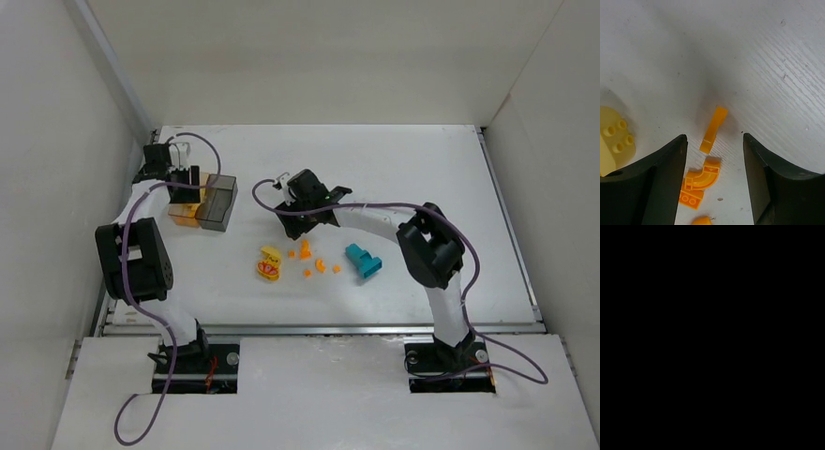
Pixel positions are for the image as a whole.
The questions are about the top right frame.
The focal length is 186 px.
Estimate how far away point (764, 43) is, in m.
0.147
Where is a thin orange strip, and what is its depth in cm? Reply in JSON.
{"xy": [713, 128], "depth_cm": 15.3}
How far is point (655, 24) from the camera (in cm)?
15.2
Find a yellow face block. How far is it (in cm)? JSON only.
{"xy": [603, 141], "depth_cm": 15.0}
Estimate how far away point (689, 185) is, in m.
0.184
